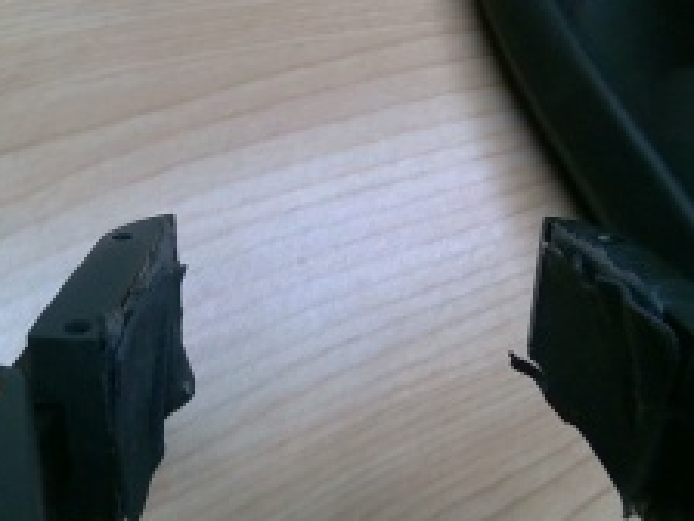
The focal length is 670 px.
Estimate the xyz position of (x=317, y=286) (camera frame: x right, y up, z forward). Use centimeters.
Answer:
(-0.7, -0.6, 14.7)

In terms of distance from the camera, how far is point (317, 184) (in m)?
0.156

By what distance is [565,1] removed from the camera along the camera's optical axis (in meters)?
0.182

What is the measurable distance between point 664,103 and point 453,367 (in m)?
0.095

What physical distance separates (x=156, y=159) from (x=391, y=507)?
88 millimetres

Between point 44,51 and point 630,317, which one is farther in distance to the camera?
point 44,51

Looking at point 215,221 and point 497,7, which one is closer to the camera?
point 215,221

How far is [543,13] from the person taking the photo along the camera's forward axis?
0.568 ft

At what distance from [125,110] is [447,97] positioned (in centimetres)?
8.3

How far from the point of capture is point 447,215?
0.544 ft

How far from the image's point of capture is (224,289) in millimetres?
139

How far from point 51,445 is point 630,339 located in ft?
0.221

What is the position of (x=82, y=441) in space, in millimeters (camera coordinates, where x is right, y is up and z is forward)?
(-29, -20, 72)

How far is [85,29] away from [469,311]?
0.361 ft

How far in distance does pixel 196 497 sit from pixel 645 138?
0.419 ft

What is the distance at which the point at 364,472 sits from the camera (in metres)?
0.135

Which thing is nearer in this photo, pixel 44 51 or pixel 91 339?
pixel 91 339

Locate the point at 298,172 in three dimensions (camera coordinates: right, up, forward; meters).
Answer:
(-0.011, 0.020, 0.156)

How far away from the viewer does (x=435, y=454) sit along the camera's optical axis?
14.2 centimetres

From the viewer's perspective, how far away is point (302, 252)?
14.9cm

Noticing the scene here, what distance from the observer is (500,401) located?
15.2cm

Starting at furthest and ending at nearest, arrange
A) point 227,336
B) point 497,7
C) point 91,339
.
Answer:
point 497,7 → point 227,336 → point 91,339

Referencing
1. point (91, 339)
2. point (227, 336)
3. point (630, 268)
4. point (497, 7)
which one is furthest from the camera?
point (497, 7)
